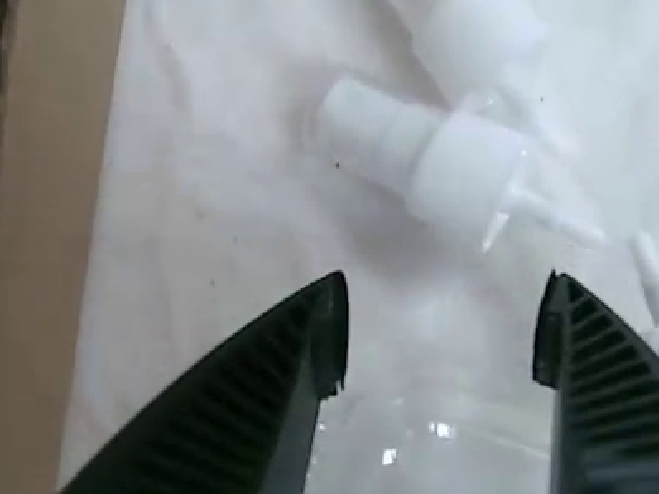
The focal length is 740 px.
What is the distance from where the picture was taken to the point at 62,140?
5.88 inches

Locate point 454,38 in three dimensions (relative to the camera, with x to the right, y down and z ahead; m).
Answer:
(0.027, -0.045, 0.157)

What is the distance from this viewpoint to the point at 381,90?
0.169 metres

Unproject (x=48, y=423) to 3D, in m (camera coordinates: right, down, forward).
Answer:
(-0.056, 0.035, 0.159)

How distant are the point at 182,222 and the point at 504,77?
3.02 inches

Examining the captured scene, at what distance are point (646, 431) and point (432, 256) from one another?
3.08 inches

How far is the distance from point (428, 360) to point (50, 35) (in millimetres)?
98

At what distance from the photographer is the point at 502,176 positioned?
0.143 metres

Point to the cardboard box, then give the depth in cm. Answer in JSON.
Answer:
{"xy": [52, 169], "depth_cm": 14.7}

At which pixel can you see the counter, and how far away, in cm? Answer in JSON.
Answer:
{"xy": [240, 35], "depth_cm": 17.2}

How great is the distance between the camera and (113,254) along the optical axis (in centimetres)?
17.0

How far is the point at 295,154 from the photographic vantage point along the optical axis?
170 millimetres

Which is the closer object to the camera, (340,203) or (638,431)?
(638,431)

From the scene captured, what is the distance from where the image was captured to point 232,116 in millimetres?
171

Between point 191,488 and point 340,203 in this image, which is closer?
point 191,488

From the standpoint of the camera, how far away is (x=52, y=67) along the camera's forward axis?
0.142 metres

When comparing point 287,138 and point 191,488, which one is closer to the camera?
point 191,488

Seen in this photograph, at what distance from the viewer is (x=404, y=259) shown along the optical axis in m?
0.167
